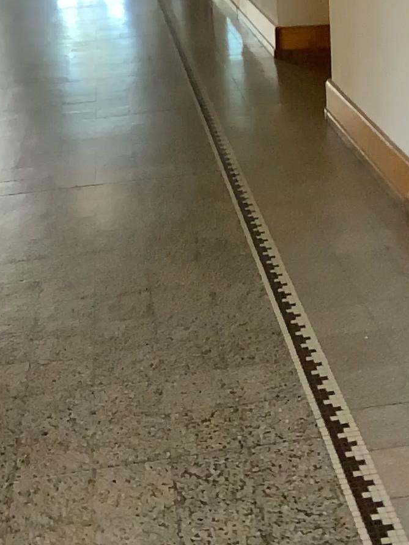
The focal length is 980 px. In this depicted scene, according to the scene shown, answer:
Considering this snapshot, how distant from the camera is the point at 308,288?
135 inches

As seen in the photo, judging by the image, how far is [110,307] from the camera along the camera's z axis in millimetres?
3426

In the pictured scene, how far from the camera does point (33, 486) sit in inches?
100

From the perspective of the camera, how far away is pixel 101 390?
2.94 m

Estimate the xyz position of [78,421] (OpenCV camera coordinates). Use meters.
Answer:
(-0.35, 0.41, 2.79)

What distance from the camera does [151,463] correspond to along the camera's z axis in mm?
2591

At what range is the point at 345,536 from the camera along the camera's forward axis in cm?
227

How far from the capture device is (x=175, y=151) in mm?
4940

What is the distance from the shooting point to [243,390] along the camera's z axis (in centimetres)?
287

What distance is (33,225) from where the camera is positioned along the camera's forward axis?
4173 millimetres
